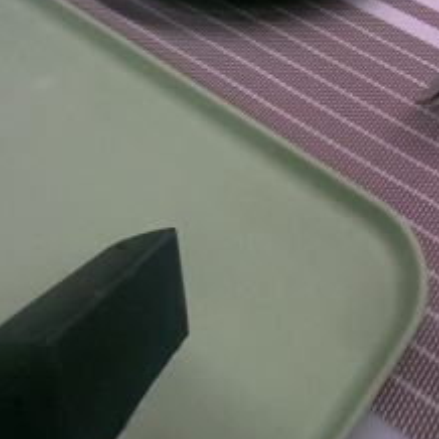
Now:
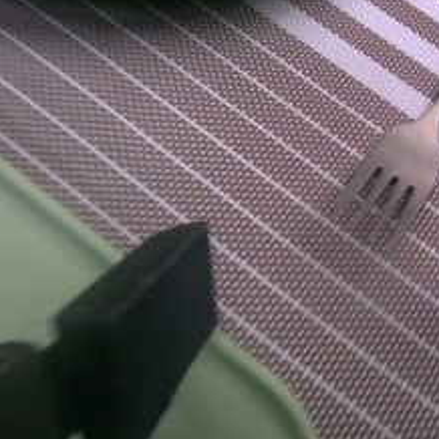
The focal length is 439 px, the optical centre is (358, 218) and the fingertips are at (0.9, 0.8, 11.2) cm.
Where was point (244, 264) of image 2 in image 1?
[346, 150]
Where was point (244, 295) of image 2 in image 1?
[347, 167]
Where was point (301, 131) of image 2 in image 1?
[383, 73]
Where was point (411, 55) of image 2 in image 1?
out of view
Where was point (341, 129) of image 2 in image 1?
[412, 71]
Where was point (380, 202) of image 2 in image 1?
out of view
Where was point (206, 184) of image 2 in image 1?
[317, 105]
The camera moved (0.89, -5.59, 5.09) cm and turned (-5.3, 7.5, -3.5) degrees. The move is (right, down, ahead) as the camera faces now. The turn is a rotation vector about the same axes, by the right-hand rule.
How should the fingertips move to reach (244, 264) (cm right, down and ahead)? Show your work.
Same point in image 1: (346, 150)
Lens distortion: small
With the camera's turn undone = (346, 150) rotated by (5.3, -7.5, 3.5) degrees = (293, 104)
Shift in y = 104 - 264 = -160 px
Pixels from centre = 104 - 218 = -114 px
Depth = (focal length * move down - pixels from centre * move ahead) / shift = (439 * (-5.59) - (-114) * 5.09) / (-160) = (-2454.01 - (-580.26)) / (-160) = -1873.75 / (-160) = 11.7 cm
Right of the camera = (x - centre x) * depth / focal length = (244 - 358) * 11.7 / 439 = -3.0 cm
Down from the camera = (y - centre y) * depth / focal length = (264 - 218) * 11.7 / 439 = 1.2 cm
From the fingertips = (right, down, depth) - fingertips = (-3.0, 1.2, 11.7) - (0.9, 0.8, 11.2) = (-3.9, 0.4, 0.5) cm
Would the fingertips close on that exact spot? maybe
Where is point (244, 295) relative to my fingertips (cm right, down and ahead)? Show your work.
Same point in image 1: (347, 167)
Lens distortion: small
With the camera's turn undone = (347, 167) rotated by (5.3, -7.5, 3.5) degrees = (293, 122)
Shift in y = 122 - 295 = -173 px
Pixels from centre = 122 - 218 = -96 px
Depth = (focal length * move down - pixels from centre * move ahead) / shift = (439 * (-5.59) - (-96) * 5.09) / (-173) = (-2454.01 - (-488.64)) / (-173) = -1965.37 / (-173) = 11.4 cm
Right of the camera = (x - centre x) * depth / focal length = (244 - 358) * 11.4 / 439 = -3.0 cm
Down from the camera = (y - centre y) * depth / focal length = (295 - 218) * 11.4 / 439 = 2.0 cm
From the fingertips = (right, down, depth) - fingertips = (-3.0, 2.0, 11.4) - (0.9, 0.8, 11.2) = (-3.9, 1.2, 0.2) cm
Would the fingertips close on that exact spot? maybe
